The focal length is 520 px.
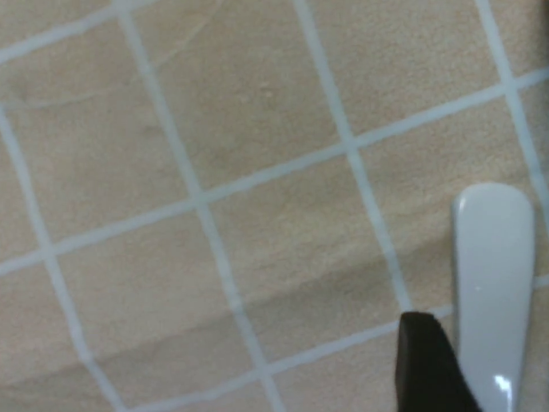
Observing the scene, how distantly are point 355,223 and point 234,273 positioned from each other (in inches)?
1.31

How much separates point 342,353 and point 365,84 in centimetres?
6.7

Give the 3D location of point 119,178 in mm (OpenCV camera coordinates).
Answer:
(-38, -7, 132)

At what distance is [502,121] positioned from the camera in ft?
0.391

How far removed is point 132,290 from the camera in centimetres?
13.6

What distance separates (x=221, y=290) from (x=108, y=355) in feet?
0.115

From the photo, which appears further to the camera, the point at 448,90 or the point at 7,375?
the point at 7,375

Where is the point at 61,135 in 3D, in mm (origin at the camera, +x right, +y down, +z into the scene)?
(-52, -17, 132)

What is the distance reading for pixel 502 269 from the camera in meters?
0.122

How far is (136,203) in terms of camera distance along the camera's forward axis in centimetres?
13.2

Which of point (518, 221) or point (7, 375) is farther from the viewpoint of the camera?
point (7, 375)

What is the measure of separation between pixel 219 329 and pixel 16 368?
0.056 meters

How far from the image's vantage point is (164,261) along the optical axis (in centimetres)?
13.4

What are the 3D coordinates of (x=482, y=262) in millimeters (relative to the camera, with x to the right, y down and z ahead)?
(50, 13, 121)

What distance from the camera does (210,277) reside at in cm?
13.3

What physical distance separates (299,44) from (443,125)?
0.127 ft

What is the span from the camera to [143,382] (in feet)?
0.458

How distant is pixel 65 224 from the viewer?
135mm

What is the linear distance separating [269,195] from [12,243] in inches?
2.63

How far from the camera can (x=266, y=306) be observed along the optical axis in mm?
133
